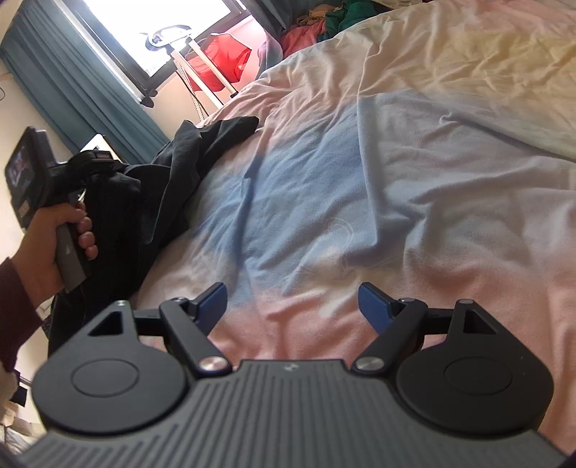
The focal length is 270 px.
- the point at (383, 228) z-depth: 186 millimetres
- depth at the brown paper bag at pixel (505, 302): brown paper bag not found
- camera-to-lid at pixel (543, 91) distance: not visible
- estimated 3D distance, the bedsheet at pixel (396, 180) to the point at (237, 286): 172 millimetres
